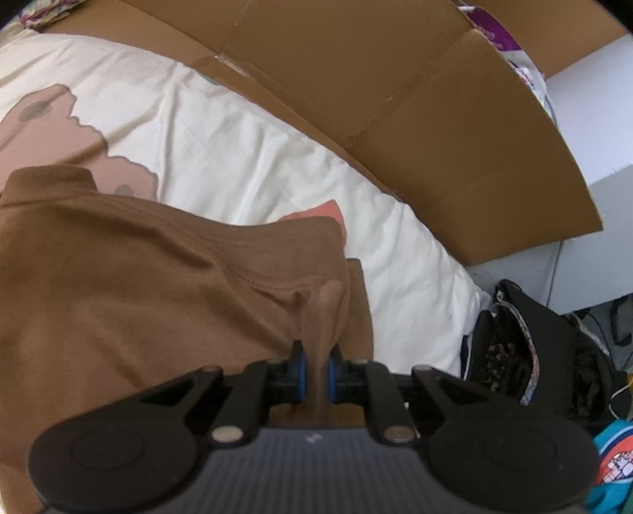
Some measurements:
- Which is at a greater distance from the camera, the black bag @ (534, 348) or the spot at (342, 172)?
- The spot at (342, 172).
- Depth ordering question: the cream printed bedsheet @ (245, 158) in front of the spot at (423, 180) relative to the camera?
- Yes.
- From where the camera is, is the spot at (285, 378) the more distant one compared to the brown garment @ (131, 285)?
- No.
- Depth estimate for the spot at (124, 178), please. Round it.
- 18 centimeters.
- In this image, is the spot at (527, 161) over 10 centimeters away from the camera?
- Yes.
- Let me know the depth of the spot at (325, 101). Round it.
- 30 centimeters.
